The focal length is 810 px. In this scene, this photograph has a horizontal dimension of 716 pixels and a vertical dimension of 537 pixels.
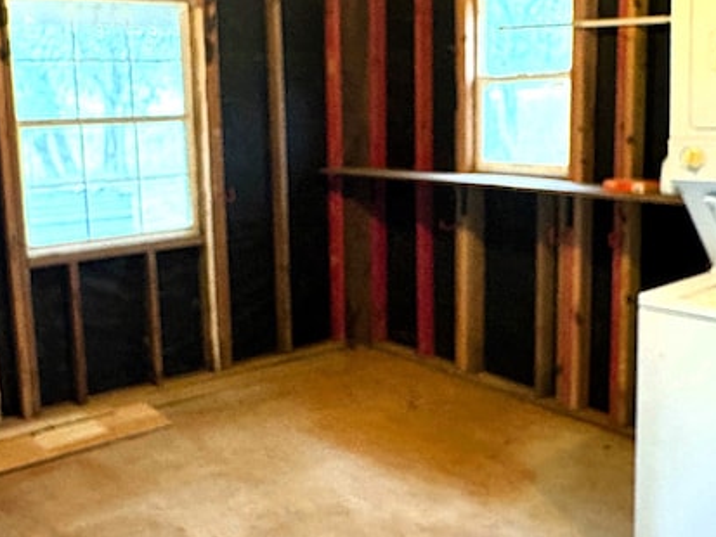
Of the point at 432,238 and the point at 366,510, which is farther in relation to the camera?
the point at 432,238

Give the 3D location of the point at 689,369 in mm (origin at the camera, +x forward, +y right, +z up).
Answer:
(2204, 870, -264)

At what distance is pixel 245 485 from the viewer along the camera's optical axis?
306 cm

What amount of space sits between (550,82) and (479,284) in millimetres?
1063

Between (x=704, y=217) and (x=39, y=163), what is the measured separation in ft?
9.11

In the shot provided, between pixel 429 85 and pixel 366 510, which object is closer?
pixel 366 510

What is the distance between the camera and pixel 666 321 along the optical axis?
223 cm

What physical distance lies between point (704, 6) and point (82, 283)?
290 centimetres

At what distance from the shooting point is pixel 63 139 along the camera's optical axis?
3.66m

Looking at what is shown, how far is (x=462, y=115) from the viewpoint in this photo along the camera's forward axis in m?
3.93

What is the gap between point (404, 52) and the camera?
4.23 metres

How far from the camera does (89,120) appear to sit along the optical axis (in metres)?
3.71

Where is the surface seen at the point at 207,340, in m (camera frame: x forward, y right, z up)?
(4.26, -0.79, -0.37)

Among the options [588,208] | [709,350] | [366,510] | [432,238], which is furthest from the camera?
[432,238]

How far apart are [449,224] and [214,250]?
47.9 inches

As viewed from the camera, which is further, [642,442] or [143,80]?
[143,80]

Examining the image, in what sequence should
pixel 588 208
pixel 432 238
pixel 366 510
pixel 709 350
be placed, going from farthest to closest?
pixel 432 238 → pixel 588 208 → pixel 366 510 → pixel 709 350

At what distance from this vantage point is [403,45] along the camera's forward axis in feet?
13.9

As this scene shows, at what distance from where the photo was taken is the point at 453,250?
13.8 feet

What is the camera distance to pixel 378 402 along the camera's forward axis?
3877 mm

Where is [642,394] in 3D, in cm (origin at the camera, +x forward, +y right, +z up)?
(233, 79, -35)

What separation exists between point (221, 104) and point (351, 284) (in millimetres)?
1282

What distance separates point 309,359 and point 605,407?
1.61m
